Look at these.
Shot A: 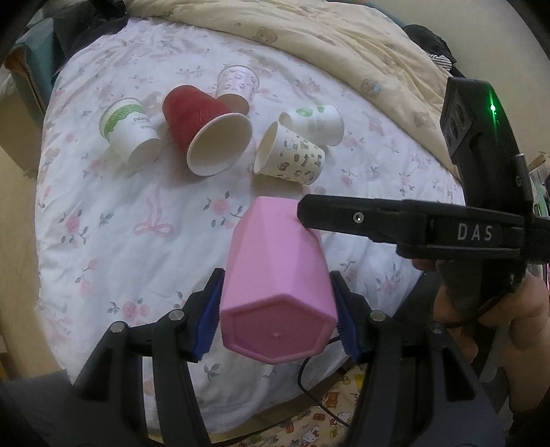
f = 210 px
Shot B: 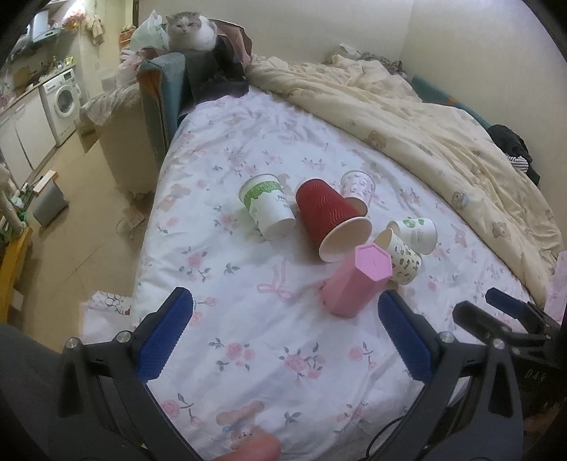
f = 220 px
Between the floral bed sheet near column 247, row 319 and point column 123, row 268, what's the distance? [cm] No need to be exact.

77

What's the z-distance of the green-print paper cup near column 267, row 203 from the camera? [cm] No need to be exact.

30

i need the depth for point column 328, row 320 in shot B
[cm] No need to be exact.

26

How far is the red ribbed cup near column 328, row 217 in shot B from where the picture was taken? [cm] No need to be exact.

29

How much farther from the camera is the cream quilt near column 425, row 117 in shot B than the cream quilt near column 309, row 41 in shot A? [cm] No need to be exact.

36

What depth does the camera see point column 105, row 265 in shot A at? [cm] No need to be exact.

17

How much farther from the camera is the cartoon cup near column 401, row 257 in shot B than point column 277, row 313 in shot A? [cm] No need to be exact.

20

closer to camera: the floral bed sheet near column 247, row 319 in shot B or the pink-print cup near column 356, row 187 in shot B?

floral bed sheet

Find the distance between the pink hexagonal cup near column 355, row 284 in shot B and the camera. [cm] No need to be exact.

22

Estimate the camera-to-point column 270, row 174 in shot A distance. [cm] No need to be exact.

25

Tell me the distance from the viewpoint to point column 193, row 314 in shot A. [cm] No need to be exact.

8

